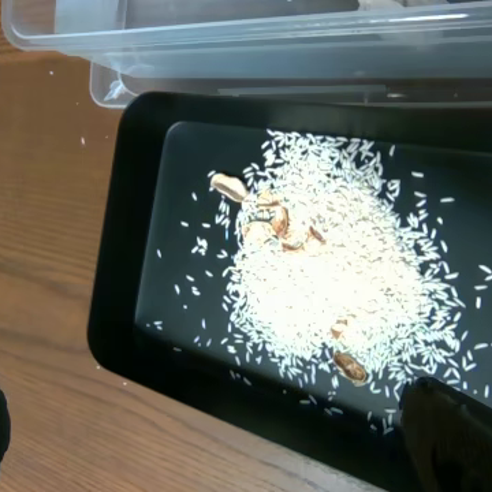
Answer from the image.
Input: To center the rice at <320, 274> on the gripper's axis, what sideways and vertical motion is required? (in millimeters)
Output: The sideways and vertical offset from the gripper's axis to the rice at <320, 274> is 73 millimeters right and 61 millimeters down.
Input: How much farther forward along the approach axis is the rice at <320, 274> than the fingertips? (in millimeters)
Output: The along-axis distance from the fingertips to the rice at <320, 274> works out to 164 millimeters.
